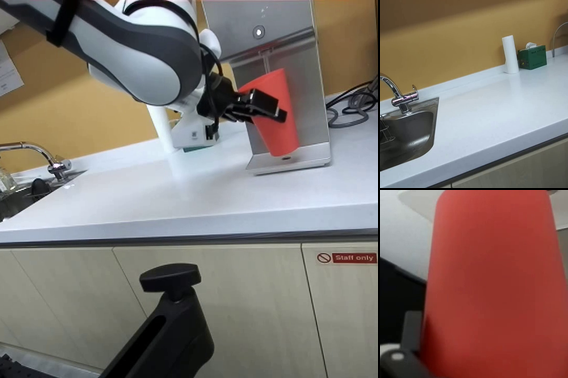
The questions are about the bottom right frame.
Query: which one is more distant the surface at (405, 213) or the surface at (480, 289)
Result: surface at (405, 213)
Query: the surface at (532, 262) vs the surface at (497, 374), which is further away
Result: surface at (532, 262)
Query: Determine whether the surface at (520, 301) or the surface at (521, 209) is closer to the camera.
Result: surface at (520, 301)
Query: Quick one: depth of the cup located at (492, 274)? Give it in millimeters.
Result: 148
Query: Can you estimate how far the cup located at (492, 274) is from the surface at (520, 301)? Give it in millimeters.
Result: 15
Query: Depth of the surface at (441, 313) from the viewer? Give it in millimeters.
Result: 147
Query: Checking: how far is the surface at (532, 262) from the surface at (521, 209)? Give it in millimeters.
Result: 28
